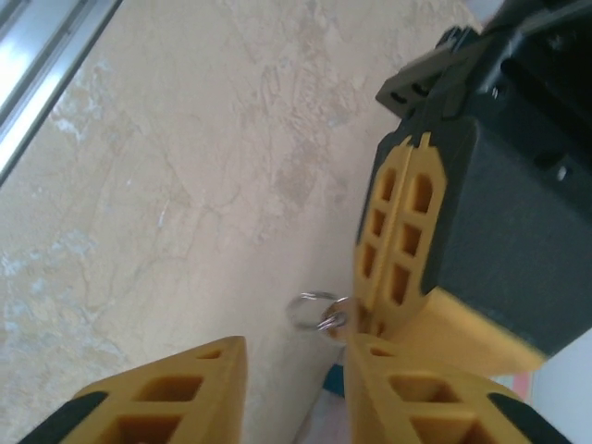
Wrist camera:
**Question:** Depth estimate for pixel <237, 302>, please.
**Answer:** 12.2 inches.

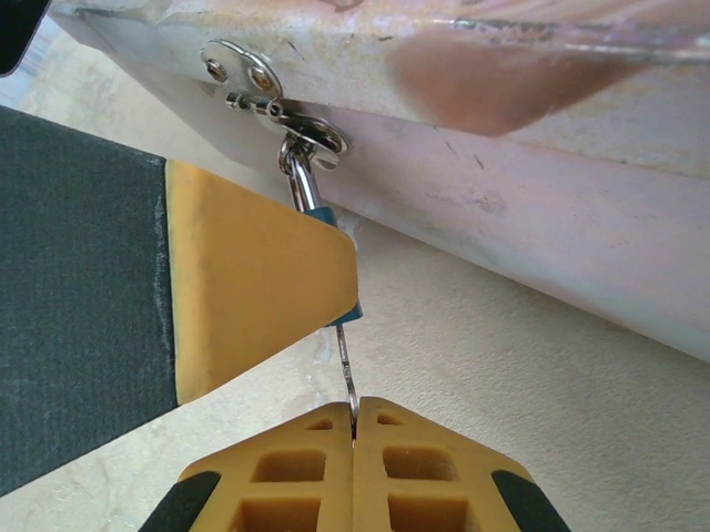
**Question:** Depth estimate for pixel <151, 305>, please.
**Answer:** 2.4 inches.

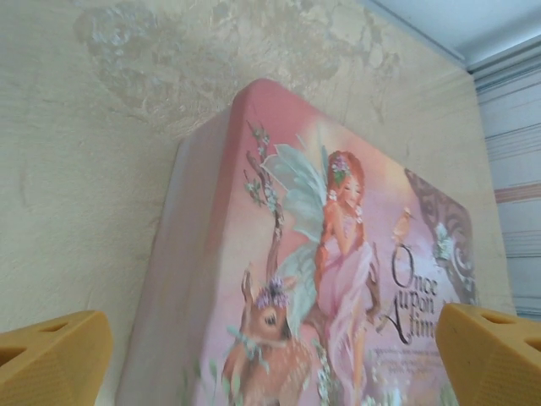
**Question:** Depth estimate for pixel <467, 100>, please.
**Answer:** 22.8 inches.

